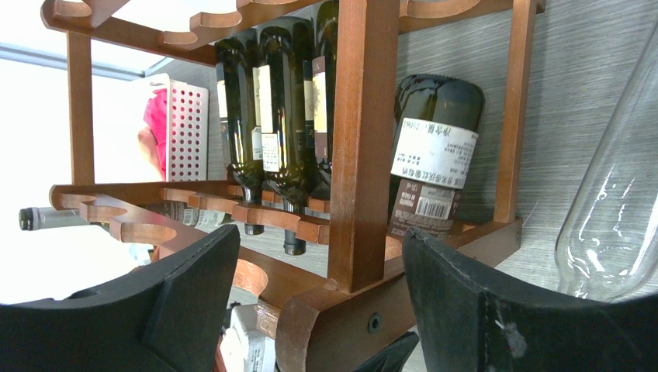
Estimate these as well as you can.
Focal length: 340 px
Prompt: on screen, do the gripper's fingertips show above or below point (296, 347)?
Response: above

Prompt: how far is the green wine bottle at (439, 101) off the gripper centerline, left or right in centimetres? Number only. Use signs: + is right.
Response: 9.1

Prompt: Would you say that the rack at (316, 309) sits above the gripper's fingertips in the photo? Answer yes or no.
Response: no

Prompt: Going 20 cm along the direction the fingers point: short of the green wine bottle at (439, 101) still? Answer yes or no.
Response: no

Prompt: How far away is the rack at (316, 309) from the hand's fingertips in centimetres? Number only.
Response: 4.7

